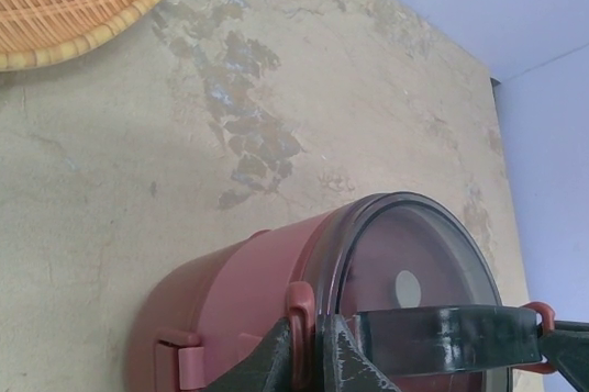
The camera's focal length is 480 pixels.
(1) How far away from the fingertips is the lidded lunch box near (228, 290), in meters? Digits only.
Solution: 0.085
